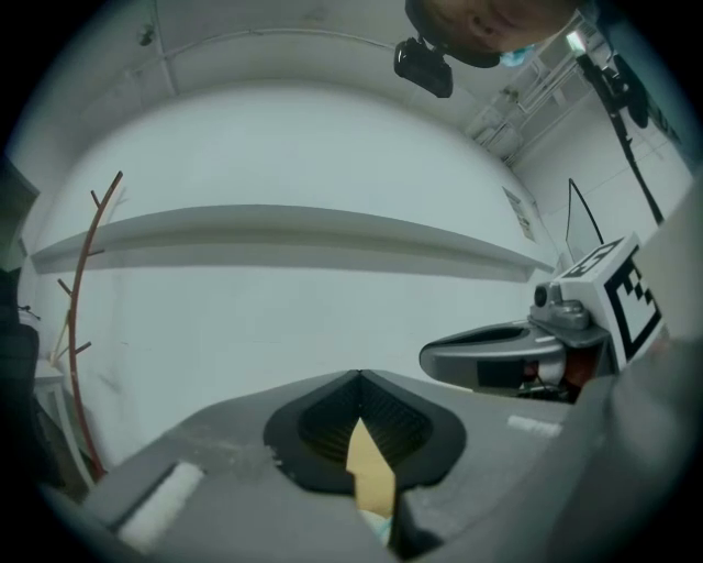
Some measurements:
Point [343, 209] sits 525 mm from the camera.
Point [326, 372] has a depth from the camera of 528 mm.
From where the picture was taken, point [391, 169] is about 660 mm away.
In this image, the depth of point [263, 168] is roughly 499 mm.
Point [286, 379] lies at roughly 489 mm from the camera.
The z-distance from the camera to point [222, 378] is 432 mm.
Relative to the camera, point [399, 196] sits at a depth of 616 mm.
